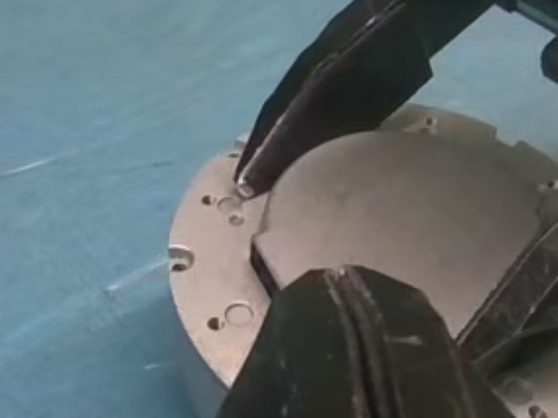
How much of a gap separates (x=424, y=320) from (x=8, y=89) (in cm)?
22.1

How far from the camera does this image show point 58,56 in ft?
0.929

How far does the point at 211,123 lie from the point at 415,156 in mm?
103

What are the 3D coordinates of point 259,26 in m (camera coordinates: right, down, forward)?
(-0.008, -0.071, 0.303)

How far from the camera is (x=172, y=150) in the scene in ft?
0.796

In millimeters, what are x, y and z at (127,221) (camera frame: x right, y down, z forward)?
(-43, 4, 218)

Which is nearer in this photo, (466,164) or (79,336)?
(466,164)

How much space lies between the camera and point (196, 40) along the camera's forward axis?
0.966 feet

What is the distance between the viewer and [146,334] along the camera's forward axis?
0.617 feet

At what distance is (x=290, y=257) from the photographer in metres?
0.147

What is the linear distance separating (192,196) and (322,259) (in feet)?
0.118

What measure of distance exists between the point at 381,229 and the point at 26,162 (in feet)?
0.428

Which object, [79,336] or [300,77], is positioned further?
[79,336]

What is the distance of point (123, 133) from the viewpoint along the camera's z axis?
24.9 centimetres

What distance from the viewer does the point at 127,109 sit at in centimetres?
25.8

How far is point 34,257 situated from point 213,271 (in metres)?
0.076

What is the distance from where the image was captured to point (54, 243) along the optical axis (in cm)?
21.0

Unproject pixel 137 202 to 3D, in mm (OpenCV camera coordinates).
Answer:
(-41, -2, 224)

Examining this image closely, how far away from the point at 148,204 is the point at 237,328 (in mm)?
90

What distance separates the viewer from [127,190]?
22.8 centimetres
